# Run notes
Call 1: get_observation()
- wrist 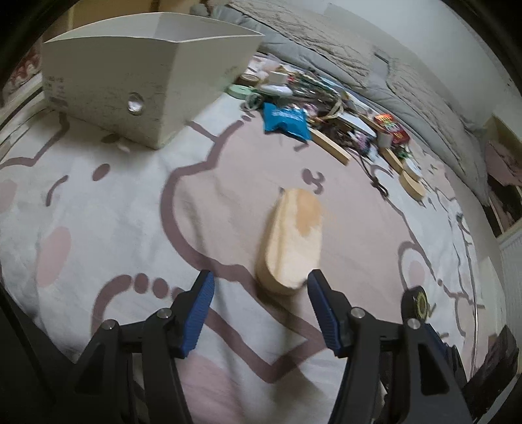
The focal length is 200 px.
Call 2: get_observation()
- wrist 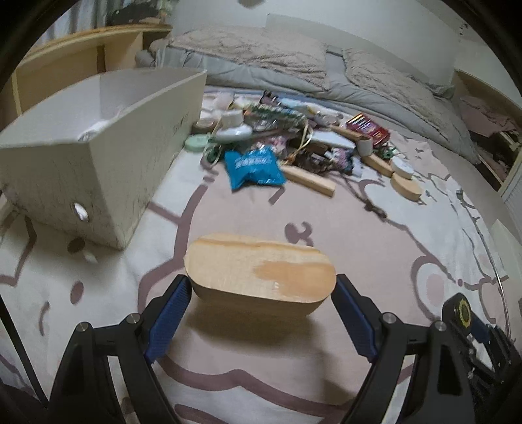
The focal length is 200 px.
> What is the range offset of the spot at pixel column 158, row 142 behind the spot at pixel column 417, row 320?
49 mm.
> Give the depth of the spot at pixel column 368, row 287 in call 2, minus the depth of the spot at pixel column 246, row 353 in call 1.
49 mm.
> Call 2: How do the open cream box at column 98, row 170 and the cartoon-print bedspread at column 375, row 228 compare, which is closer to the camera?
The open cream box.
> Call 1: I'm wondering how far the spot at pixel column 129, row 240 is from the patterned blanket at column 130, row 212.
23 mm.
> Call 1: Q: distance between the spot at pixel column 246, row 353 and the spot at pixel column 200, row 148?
187 mm.
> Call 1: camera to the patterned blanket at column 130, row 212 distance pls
130 mm.
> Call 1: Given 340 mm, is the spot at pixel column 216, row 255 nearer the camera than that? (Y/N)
Y.
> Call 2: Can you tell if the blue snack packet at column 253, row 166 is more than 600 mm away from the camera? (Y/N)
N.
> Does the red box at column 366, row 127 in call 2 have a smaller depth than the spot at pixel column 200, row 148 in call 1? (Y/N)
N.
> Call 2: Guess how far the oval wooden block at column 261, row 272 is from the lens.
101 mm.
